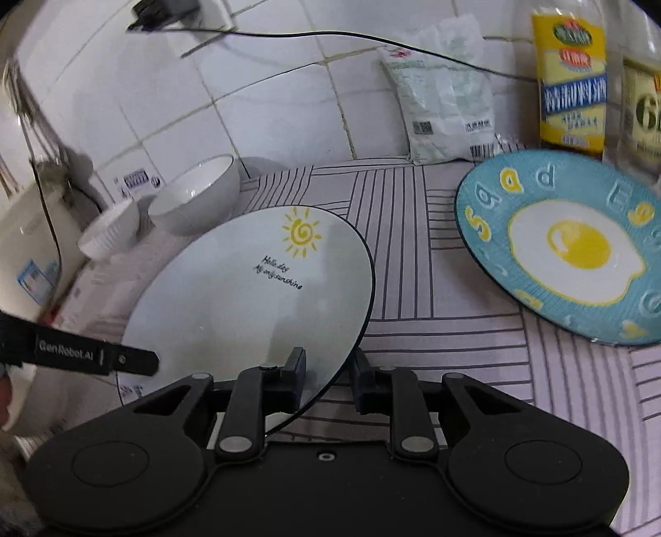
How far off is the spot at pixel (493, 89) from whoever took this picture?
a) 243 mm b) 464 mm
a

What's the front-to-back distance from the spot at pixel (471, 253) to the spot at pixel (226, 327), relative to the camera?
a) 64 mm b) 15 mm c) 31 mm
a

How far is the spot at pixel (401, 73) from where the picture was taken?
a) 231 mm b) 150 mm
a

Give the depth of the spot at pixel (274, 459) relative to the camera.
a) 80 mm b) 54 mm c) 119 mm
b

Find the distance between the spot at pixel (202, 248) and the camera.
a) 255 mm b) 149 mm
a

